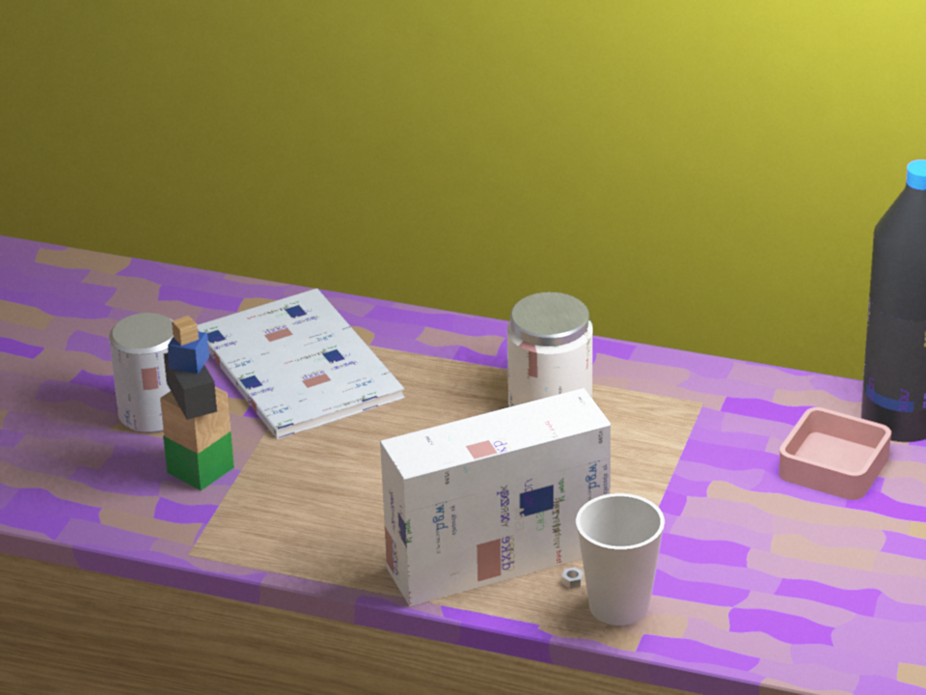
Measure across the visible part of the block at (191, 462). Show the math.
True size: about 6.9 cm
Endpoints: (166, 464), (232, 459)
Size in the image = sqrt((232 - 166)^2 + (464 - 459)^2) = 66 px
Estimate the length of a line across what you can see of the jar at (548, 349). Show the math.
True size: about 8.8 cm
Endpoints: (507, 349), (591, 349)
Size in the image = 591 - 507 = 84 px
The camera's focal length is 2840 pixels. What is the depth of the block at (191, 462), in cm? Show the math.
Distance = focal length * true size / size in the image = 2840 * 6.9 / 66 = 296.9 cm
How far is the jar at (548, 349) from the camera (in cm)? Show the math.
Distance = focal length * true size / size in the image = 2840 * 8.8 / 84 = 297.5 cm
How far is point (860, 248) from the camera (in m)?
3.273
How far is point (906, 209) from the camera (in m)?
2.850
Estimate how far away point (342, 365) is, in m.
3.101
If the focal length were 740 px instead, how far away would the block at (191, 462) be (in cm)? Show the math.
Distance = focal length * true size / size in the image = 740 * 6.9 / 66 = 77.4 cm
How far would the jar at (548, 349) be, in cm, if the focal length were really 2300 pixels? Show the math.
Distance = focal length * true size / size in the image = 2300 * 8.8 / 84 = 241.0 cm
